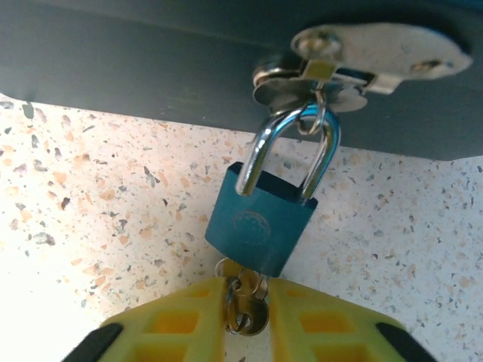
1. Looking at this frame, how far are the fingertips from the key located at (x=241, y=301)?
About 0.4 centimeters
